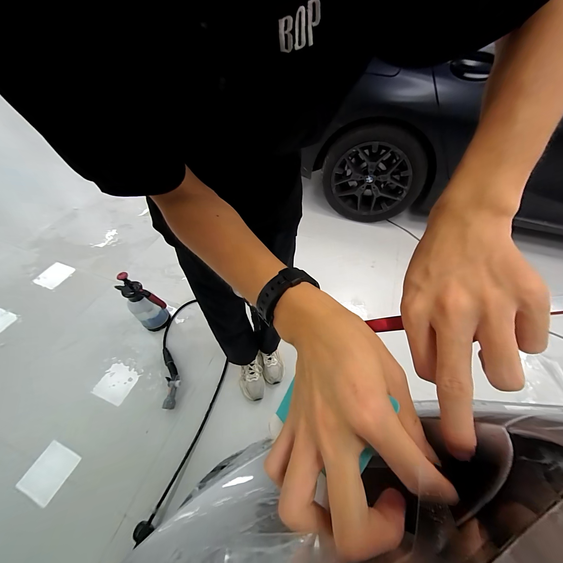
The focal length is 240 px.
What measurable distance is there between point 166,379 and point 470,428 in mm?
1274

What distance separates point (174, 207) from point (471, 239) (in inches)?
11.07

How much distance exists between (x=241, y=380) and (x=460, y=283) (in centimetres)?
111.3

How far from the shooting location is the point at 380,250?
73.94 inches

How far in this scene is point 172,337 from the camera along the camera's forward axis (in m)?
1.28

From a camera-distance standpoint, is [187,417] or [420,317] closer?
[420,317]

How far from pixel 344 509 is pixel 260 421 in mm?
1081

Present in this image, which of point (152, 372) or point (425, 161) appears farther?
point (425, 161)

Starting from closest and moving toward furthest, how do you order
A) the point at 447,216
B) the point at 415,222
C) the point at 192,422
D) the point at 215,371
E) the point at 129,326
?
the point at 447,216 < the point at 192,422 < the point at 215,371 < the point at 129,326 < the point at 415,222

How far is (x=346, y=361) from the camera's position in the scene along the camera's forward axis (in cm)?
14.8

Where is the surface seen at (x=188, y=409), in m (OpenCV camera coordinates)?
(-0.415, 0.574, 1.083)

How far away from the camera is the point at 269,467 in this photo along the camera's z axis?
0.16m

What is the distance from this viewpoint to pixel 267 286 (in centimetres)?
20.3

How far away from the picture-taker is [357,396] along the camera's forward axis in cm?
13.1

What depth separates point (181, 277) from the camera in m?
1.66

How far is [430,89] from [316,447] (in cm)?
169.0

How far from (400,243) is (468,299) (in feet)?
6.13

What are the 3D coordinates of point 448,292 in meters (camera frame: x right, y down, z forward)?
(0.106, 0.007, 0.153)

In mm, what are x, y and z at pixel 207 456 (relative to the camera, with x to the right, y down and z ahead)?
(-298, 707, 974)

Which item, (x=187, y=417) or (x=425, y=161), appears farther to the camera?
(x=425, y=161)

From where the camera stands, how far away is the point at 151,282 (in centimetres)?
160.6

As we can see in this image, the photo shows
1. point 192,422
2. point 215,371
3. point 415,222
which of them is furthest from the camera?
point 415,222

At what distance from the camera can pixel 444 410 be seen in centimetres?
14.7
